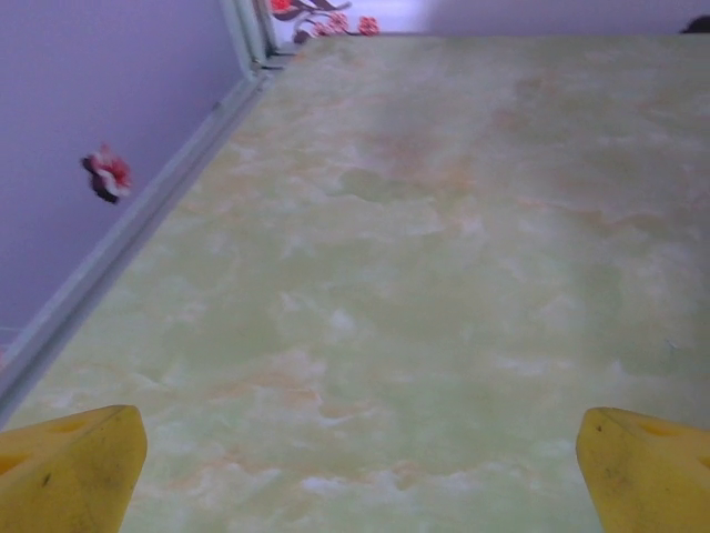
1. Could you check which is nearer to the camera, pixel (425, 149) or pixel (137, 509)?
1. pixel (425, 149)
2. pixel (137, 509)
2
2. Work out how far pixel (264, 285) is from pixel (425, 149).
1. 14 centimeters
2. 7 centimeters
3. 27 centimeters
4. 51 centimeters
1
3. Pixel (270, 265) further away than pixel (163, 101)?
1. No
2. Yes
1
4. Which one is farther, camera-wise: pixel (270, 149) or pixel (264, 285)?
1. pixel (270, 149)
2. pixel (264, 285)
1
